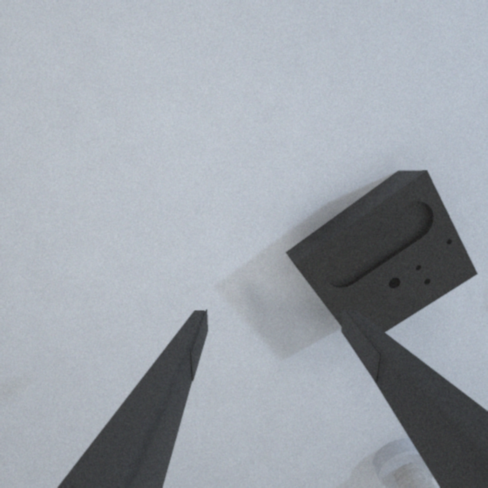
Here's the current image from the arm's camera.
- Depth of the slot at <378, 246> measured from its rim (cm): 0.5
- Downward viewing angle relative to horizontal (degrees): 73
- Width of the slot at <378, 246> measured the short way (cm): 3.8
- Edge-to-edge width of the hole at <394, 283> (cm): 1.2
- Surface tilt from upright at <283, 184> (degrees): 90
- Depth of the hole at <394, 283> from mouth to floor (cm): 0.9
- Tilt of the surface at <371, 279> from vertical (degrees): 90
